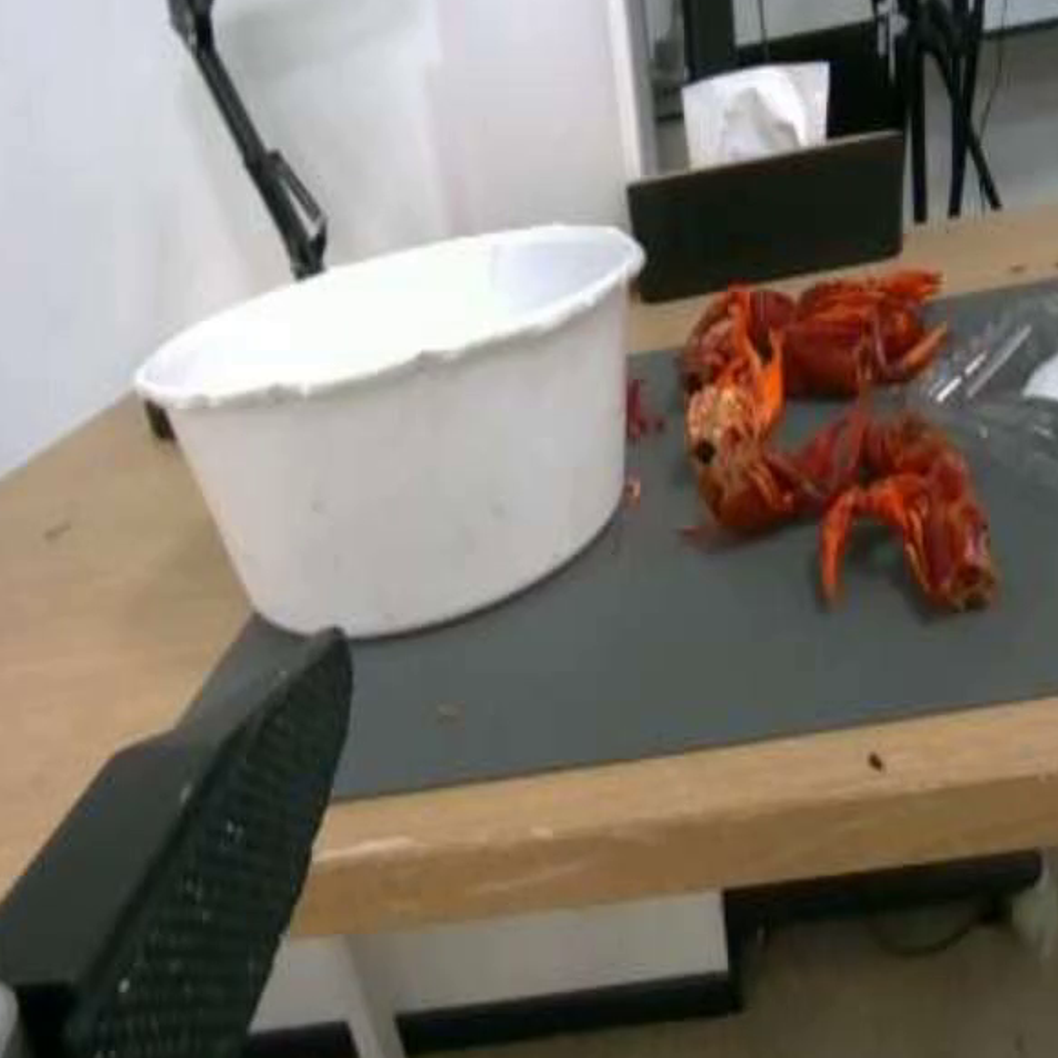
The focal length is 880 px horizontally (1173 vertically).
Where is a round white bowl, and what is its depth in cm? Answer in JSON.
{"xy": [404, 420], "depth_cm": 32.7}
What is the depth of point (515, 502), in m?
0.360
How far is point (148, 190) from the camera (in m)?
0.851
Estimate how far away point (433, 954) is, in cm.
117.1
